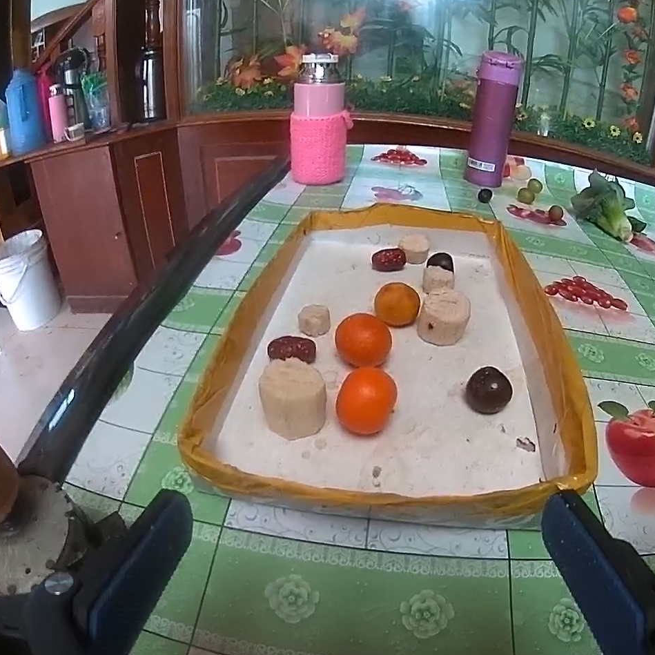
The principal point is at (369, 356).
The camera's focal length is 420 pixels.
How is the purple flask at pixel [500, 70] positioned relative to the camera? Give its x, y, z in cm, where the axes are x right, y down, z forward.
(19.5, -43.1, 47.6)

